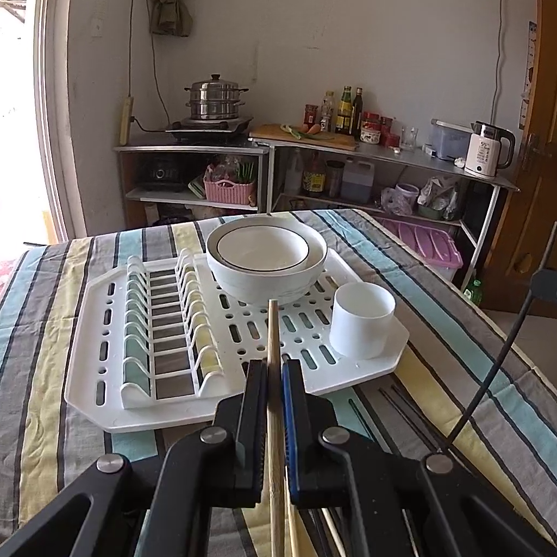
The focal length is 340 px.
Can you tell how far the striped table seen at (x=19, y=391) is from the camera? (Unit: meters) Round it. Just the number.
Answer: 0.28
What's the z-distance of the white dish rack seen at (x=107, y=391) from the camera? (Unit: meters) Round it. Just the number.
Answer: 0.30
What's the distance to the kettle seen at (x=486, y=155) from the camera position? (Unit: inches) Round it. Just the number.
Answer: 44
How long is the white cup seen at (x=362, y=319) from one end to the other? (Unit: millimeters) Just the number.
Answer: 91
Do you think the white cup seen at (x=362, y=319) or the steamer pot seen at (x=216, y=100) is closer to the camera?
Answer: white cup
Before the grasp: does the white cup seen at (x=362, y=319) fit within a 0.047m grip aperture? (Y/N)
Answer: N
